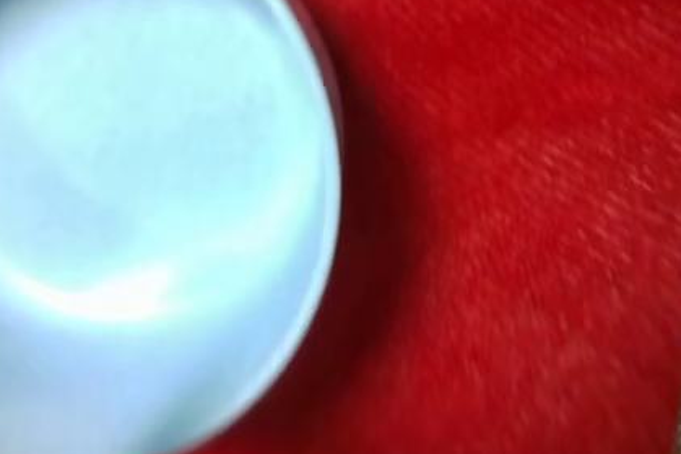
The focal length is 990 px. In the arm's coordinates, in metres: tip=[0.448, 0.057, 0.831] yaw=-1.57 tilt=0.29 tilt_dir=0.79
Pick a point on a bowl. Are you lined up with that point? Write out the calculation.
Bowl: at (38, 148)
Going straight down, the gripper lands at: (363, 226)
Error right in the picture ≈ -0.070 m
Error up in the picture ≈ 0.015 m
Picture right, in the arm's axes = (cos(yaw), sin(yaw)) = (cos(-1.57), sin(-1.57)) = (0.001, -1.000)
Picture up, in the arm's axes = (-sin(yaw), cos(yaw)) = (1.000, 0.001)
Move = error right × picture right + error up × picture up = -0.070 × (0.001, -1.000) + 0.015 × (1.000, 0.001) = (0.015, 0.070) m
New position = tip + move = (0.448, 0.057) + (0.015, 0.070) = (0.463, 0.127) m
Distance to move = √(0.015² + 0.070²) = 0.072 m
Lined up (within 0.02 m)? 0.072 ≥ 0.02, so no
